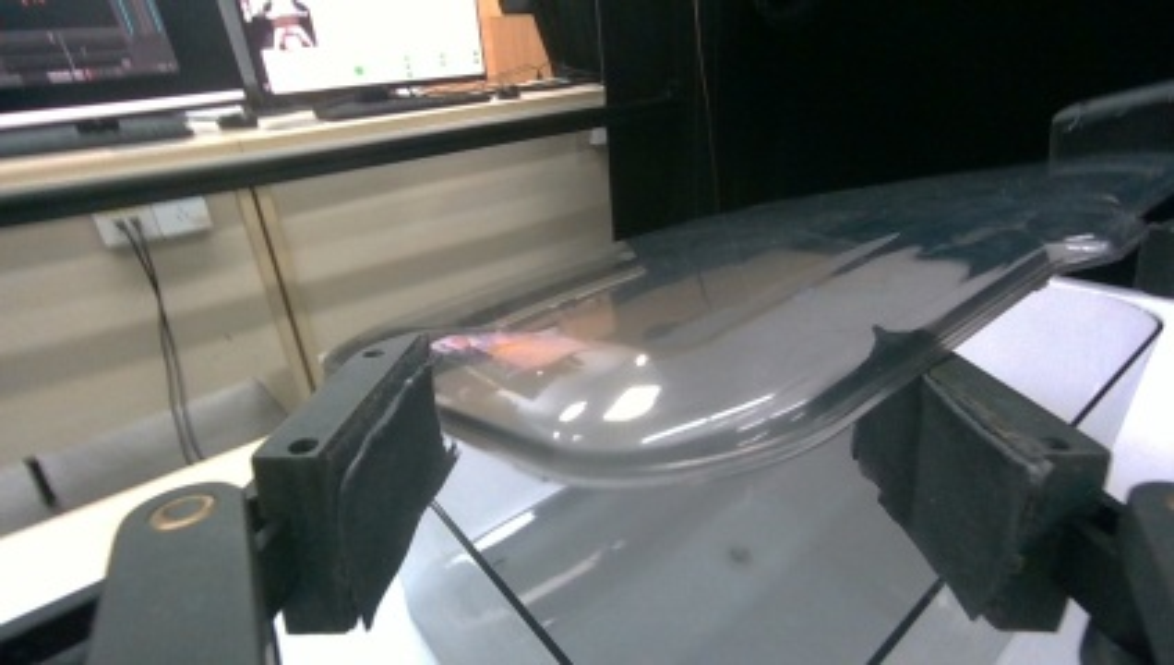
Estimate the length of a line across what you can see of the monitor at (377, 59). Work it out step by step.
Physical size ≈ 59.4 cm
Endpoints: (253, 59), (483, 59)
Apparent size = 483 − 253 = 230 px
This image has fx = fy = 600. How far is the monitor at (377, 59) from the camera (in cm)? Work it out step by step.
Depth = focal length × physical size / apparent size = 600 × 59.4 / 230 = 155.0 cm
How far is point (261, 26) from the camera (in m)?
1.394
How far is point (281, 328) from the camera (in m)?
1.329
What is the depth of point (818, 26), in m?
1.233
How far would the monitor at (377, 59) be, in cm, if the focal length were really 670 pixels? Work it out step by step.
Depth = focal length × physical size / apparent size = 670 × 59.4 / 230 = 173.0 cm
